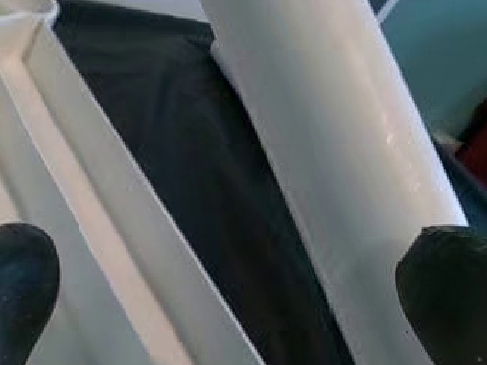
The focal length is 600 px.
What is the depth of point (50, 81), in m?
0.348
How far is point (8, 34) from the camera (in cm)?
35.4
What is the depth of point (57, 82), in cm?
34.8
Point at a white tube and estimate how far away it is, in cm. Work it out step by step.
Location: (321, 85)
Edge pixels: (278, 181), (423, 124)
Size in the image = √((423 − 278)² + (181 − 124)²) = 156 px
Actual size ≈ 3.3 cm
Distance from the camera = focal length × actual size / size in the image = 600 × 3.3 / 156 = 12.7 cm
